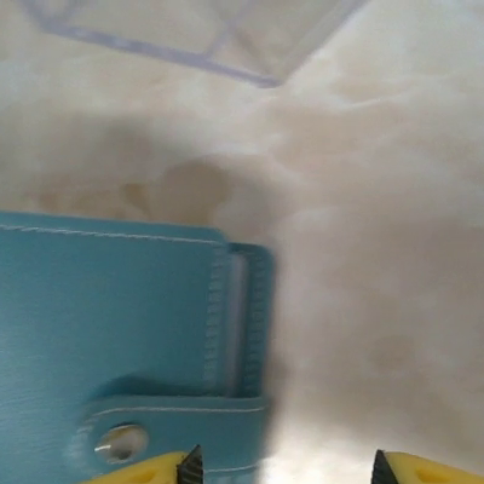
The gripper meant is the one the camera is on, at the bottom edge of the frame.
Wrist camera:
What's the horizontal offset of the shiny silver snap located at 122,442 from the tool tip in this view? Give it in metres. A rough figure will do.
Left: 0.04 m.
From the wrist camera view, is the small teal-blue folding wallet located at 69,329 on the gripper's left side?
Yep.
